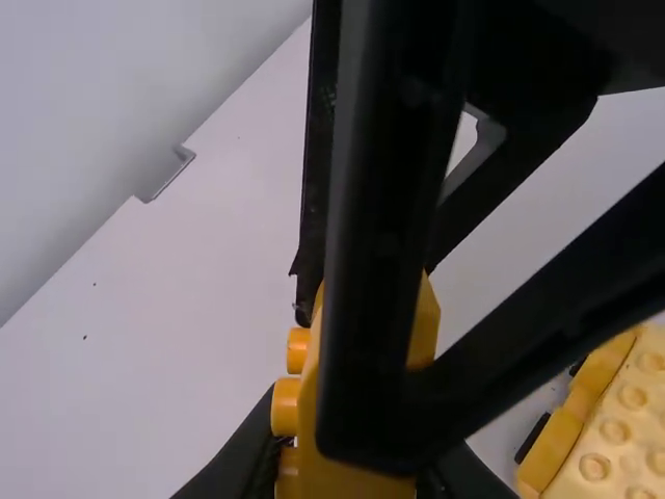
how far pixel (553, 224) from pixel (522, 473)
Measure in inches.
Answer:
5.6
Relative to the camera, is pixel (69, 434) nearer than pixel (57, 336)? Write 1 for yes and 0 for no.
Answer:
1
Is it pixel (522, 473) or pixel (287, 392) that's closer to the camera?
Answer:
pixel (287, 392)
What's the depth to pixel (523, 414), in inches?
Answer:
7.8
Distance from pixel (57, 336) to pixel (523, 414), in inches?
Answer:
13.2
